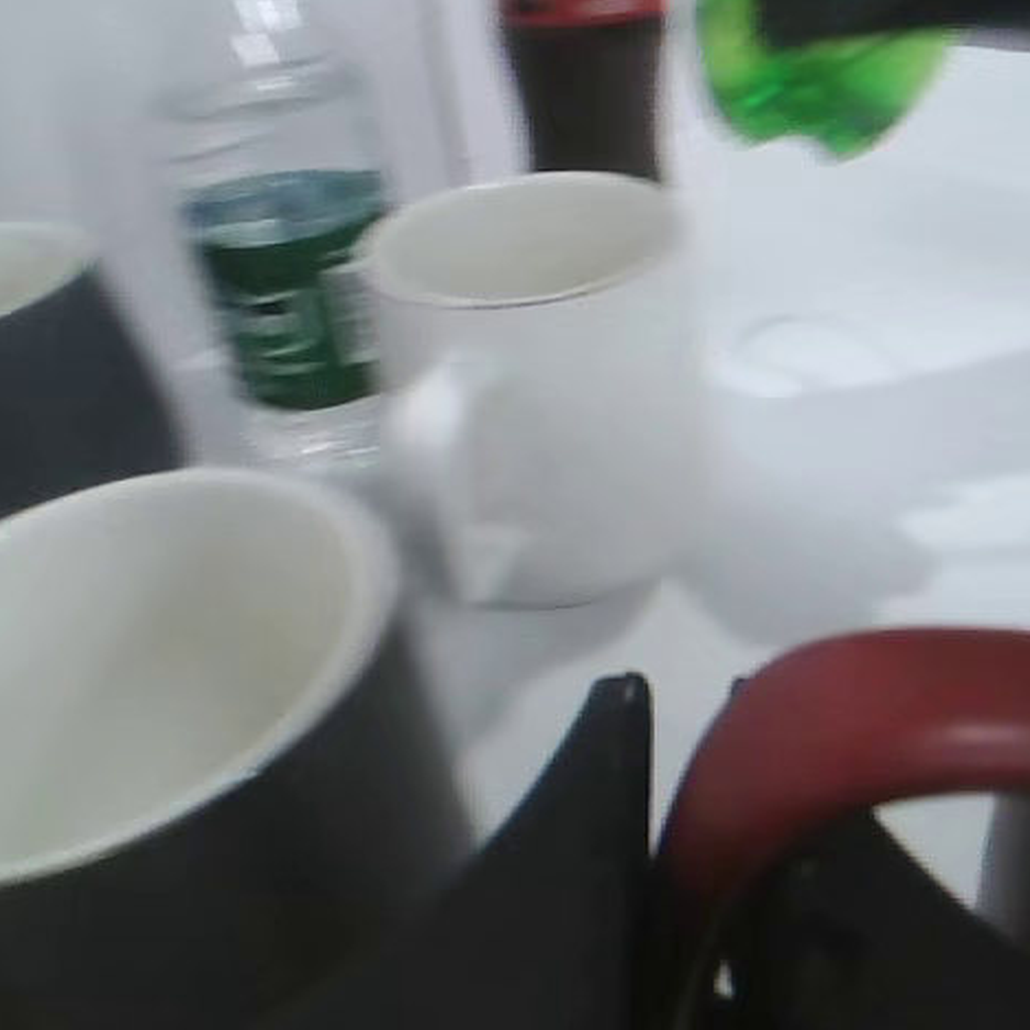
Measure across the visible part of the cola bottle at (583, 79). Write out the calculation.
Real span ≈ 5.0 cm
Endpoints: (512, 79), (659, 79)
Apparent span = 659 - 512 = 147 px
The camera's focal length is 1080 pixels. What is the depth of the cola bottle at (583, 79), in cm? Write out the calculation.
Depth = focal length × real span / apparent span = 1080 × 5.0 / 147 = 36.7 cm
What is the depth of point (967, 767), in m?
0.071
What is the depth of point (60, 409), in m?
0.275
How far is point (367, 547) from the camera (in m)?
0.169
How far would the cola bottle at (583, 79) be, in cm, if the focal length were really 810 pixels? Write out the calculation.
Depth = focal length × real span / apparent span = 810 × 5.0 / 147 = 27.6 cm
